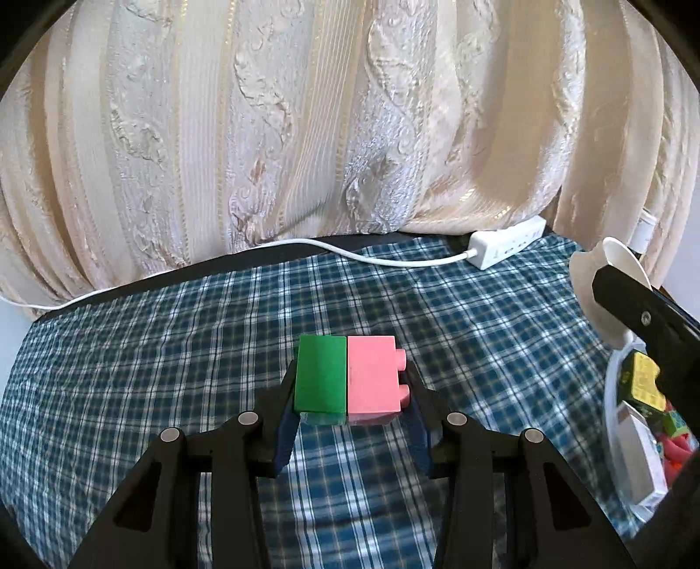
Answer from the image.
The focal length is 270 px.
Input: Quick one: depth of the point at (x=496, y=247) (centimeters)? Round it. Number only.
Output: 31
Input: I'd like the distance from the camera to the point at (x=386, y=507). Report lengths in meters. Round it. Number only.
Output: 0.14
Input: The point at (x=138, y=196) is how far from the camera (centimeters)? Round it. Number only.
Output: 26
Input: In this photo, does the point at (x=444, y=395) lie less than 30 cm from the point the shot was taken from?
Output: Yes.
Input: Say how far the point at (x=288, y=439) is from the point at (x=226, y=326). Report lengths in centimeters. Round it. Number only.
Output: 22
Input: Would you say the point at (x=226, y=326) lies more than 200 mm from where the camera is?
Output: Yes.
